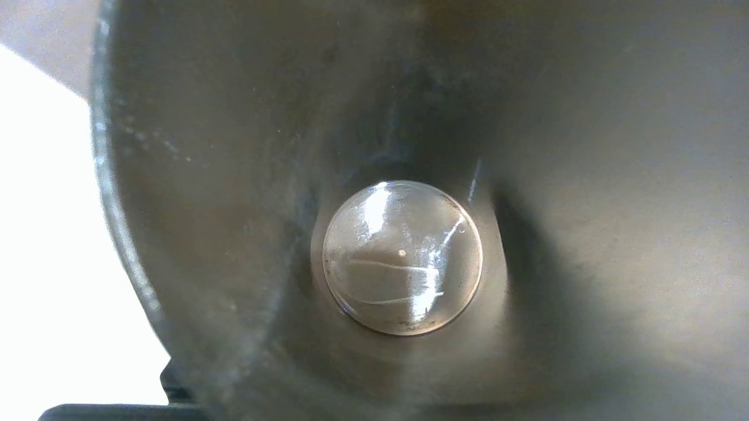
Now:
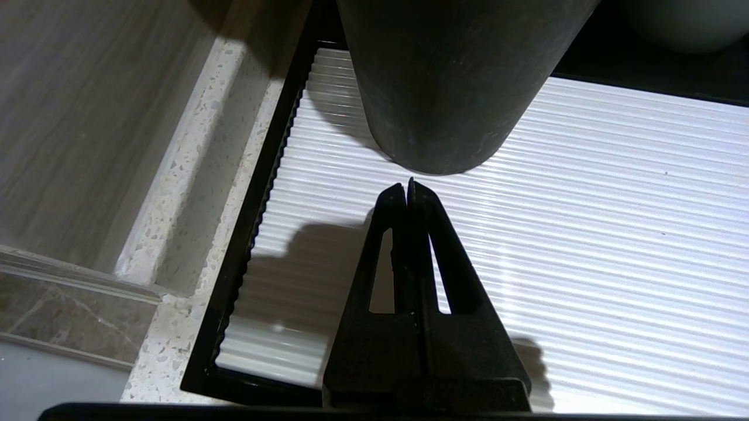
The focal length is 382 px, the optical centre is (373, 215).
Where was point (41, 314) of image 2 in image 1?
out of view
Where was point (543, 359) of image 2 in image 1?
out of view
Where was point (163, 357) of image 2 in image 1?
out of view
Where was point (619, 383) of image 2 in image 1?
out of view
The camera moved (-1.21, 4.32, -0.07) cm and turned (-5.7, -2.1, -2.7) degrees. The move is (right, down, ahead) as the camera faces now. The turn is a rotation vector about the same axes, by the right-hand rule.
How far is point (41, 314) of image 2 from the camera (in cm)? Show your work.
Same point in image 1: out of view, so can't triangulate
Depth ≈ 45.5 cm
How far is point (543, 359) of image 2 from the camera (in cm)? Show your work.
Same point in image 1: out of view, so can't triangulate
Depth ≈ 13.1 cm
